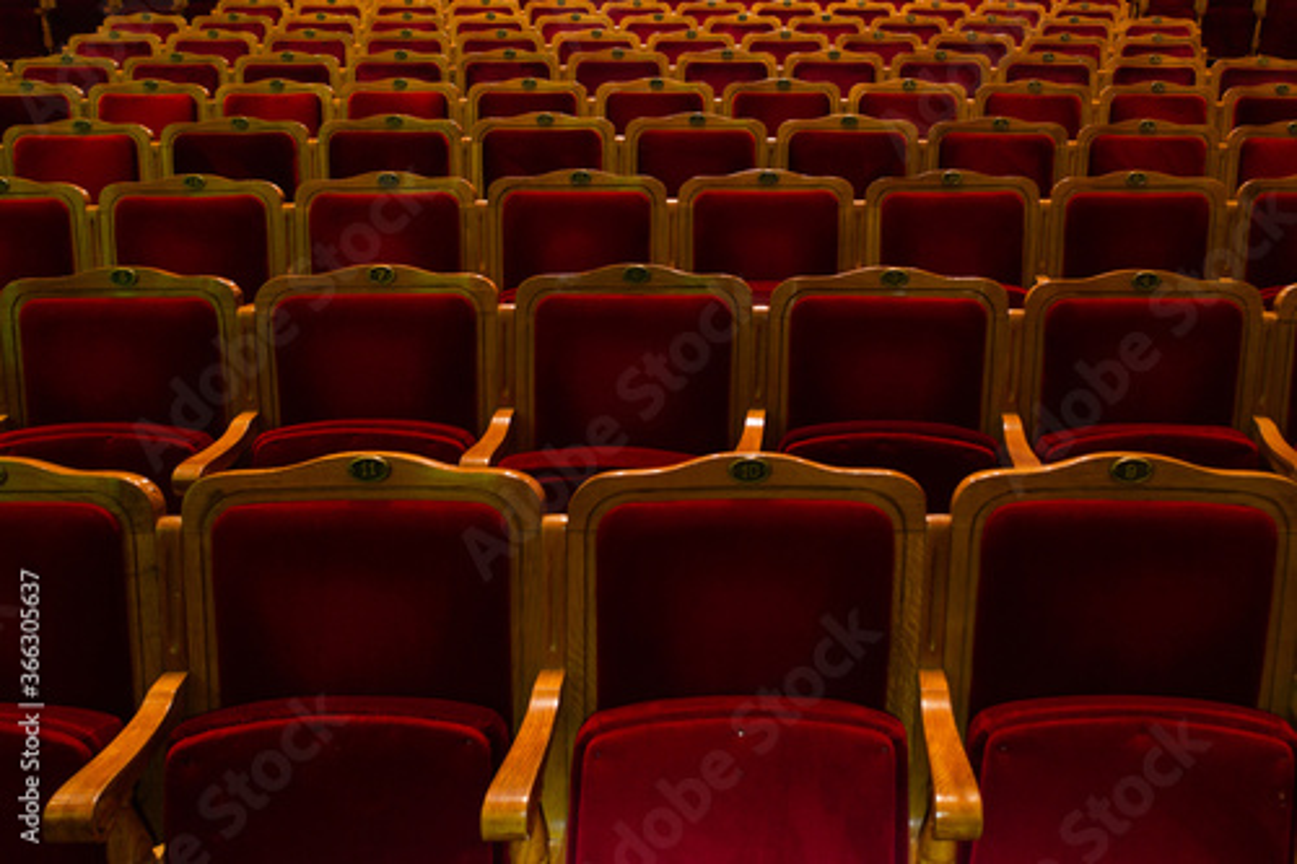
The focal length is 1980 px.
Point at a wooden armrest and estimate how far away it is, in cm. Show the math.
Pixel: (525, 766)
Edges: (501, 839), (556, 670)
Apparent size = sqrt((556 - 501)**2 + (839 - 670)**2) = 178 px
Physical size ~ 23.0 cm
Distance from the camera = focal length * physical size / apparent size = 1980 * 23.0 / 178 = 255.8 cm
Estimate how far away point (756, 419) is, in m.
3.697
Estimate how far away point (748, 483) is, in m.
2.817
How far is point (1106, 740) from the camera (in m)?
2.693
